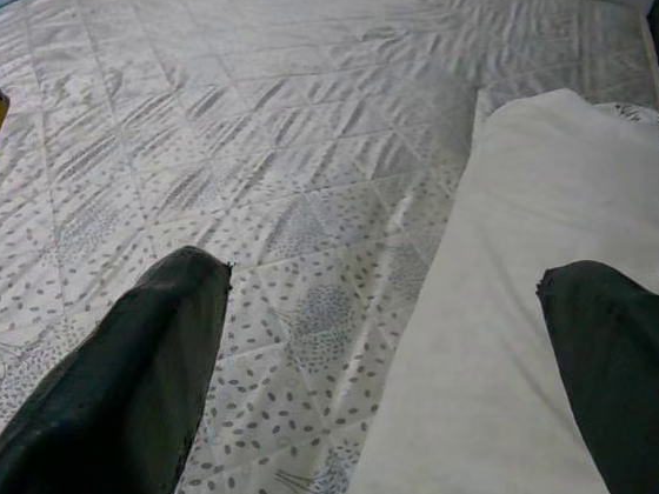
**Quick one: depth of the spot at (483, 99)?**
0.813 m.

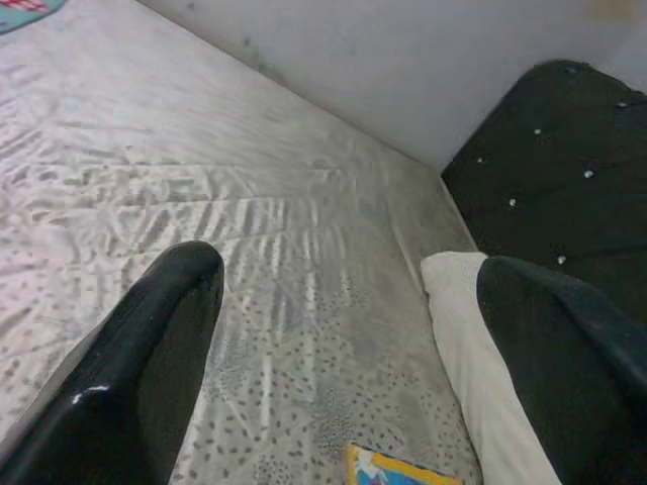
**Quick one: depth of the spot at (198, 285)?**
0.082 m.

